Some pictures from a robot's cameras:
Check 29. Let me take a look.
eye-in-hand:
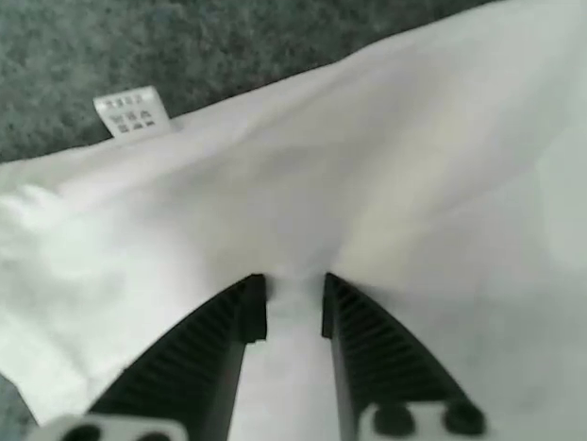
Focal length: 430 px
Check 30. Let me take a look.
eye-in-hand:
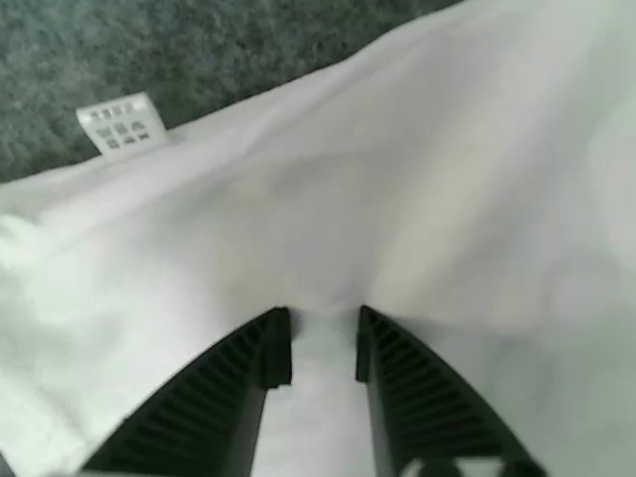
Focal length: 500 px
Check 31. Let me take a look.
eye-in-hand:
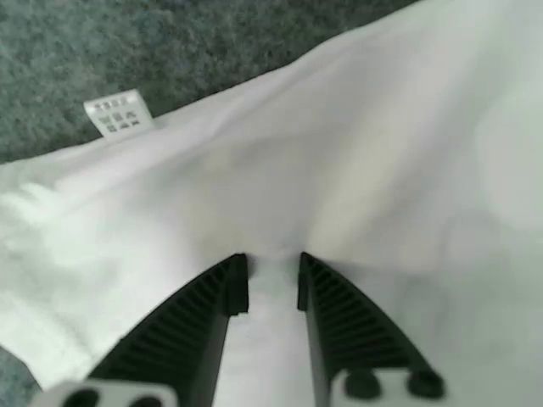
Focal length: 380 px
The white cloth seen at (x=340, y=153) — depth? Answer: around 14.2 cm
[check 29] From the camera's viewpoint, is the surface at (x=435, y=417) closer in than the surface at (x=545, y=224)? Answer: yes
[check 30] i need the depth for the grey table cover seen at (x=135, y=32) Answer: around 13.9 cm
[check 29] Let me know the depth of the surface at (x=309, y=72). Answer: around 11.1 cm
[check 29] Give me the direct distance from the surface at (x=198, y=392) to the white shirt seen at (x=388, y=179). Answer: around 7.5 cm
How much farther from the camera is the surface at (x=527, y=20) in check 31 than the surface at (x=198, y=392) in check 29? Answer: 3.8 cm
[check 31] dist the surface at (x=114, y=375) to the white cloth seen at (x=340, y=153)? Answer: around 10.2 cm
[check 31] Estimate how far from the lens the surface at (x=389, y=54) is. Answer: around 13.3 cm
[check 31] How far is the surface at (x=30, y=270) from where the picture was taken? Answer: around 14.4 cm
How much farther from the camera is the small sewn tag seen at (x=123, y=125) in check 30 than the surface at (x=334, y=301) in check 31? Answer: 2.8 cm
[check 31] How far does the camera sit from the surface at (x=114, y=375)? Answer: around 8.0 cm
